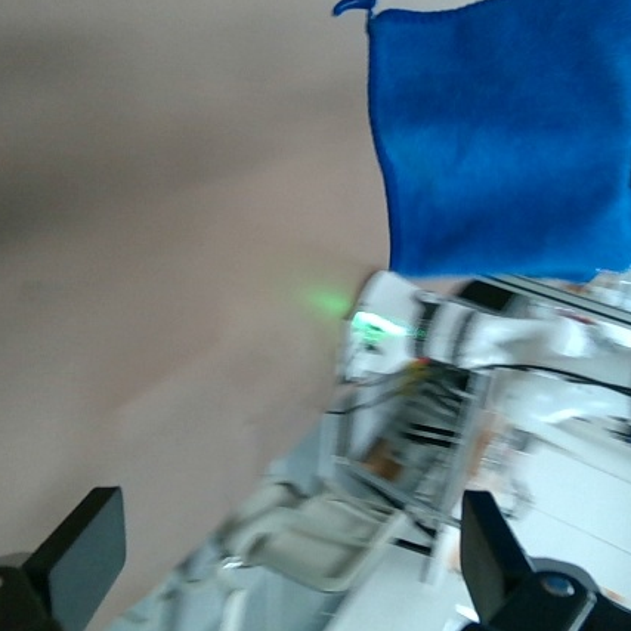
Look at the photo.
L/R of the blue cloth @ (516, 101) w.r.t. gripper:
Right.
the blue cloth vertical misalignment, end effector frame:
15.4 cm up.
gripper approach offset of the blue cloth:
13.3 cm.
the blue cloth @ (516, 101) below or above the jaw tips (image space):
Above.
